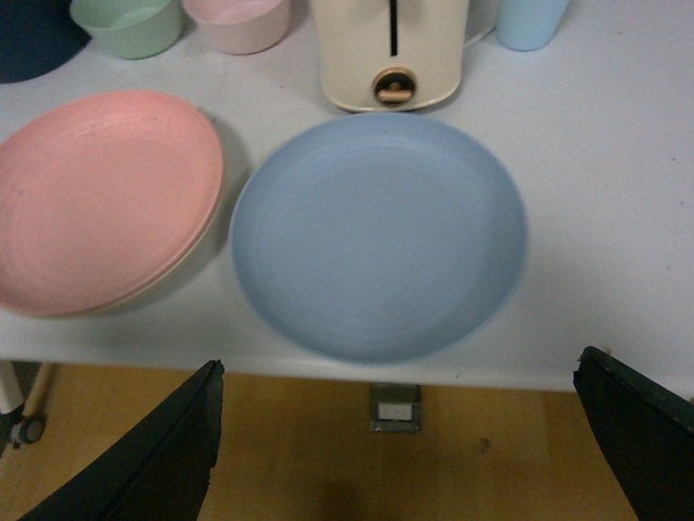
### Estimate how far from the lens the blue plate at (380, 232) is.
approx. 35.1 cm

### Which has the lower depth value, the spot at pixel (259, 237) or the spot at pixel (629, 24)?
the spot at pixel (259, 237)

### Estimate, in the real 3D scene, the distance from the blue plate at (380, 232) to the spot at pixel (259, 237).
approx. 9.7 cm

